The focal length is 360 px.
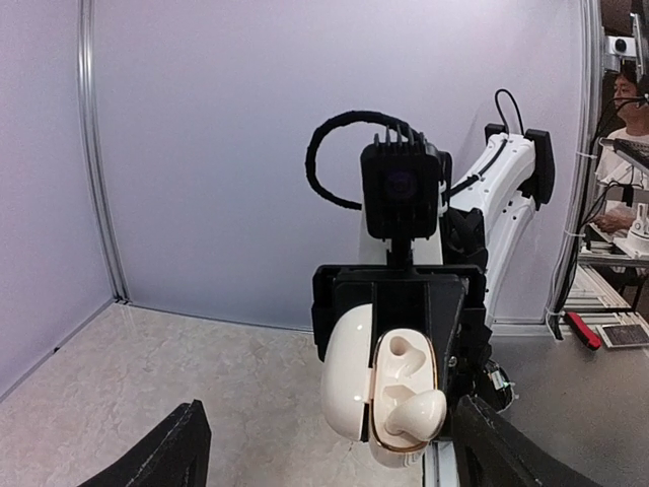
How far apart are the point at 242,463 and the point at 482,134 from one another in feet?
2.048

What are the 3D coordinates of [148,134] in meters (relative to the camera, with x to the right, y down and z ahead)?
(-0.370, -0.229, 0.664)

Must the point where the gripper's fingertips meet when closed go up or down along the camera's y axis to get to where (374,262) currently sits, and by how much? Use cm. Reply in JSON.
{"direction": "up", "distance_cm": 4.0}

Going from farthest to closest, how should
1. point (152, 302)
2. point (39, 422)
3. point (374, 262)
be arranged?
point (152, 302) > point (39, 422) > point (374, 262)

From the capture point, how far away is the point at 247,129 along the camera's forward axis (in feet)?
2.063

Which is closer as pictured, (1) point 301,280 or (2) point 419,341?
(2) point 419,341

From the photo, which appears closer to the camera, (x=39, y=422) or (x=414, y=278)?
(x=414, y=278)

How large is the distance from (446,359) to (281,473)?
0.363 meters

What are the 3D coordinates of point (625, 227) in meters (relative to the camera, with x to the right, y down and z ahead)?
(1.072, -0.058, 0.968)

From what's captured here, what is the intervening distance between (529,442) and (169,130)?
0.743 metres

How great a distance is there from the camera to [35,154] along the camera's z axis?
53.7 cm

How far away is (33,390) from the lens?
0.461 meters

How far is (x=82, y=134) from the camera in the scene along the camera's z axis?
2.161ft

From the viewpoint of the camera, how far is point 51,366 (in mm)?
527

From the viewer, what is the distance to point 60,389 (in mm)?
479

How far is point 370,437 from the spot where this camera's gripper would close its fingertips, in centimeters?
2.2

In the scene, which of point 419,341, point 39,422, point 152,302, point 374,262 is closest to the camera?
point 419,341

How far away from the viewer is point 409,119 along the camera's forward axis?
1.882ft

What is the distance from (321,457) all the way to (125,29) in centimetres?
86.3

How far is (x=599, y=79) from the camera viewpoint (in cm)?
45.6

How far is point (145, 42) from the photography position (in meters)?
0.590

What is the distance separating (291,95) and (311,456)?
1.862 feet

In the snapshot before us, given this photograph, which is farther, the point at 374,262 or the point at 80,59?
the point at 80,59

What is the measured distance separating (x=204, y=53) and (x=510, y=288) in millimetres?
752

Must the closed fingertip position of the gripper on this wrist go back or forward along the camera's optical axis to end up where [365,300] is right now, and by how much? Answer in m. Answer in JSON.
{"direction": "forward", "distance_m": 0.082}

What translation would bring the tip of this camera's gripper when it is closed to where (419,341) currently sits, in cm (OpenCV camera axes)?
(3.5, -1.3, 3.7)

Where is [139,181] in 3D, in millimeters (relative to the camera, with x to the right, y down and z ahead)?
(-408, -138, 708)
